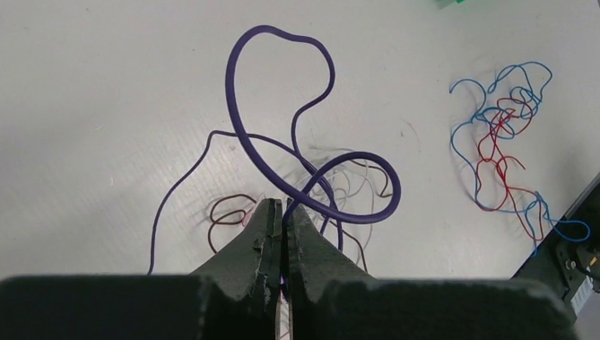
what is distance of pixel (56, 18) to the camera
Approx. 26.0cm
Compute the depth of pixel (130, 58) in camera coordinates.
Approx. 28.2cm
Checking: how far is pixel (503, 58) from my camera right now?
Approx. 50.5cm
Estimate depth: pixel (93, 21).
Approx. 27.1cm
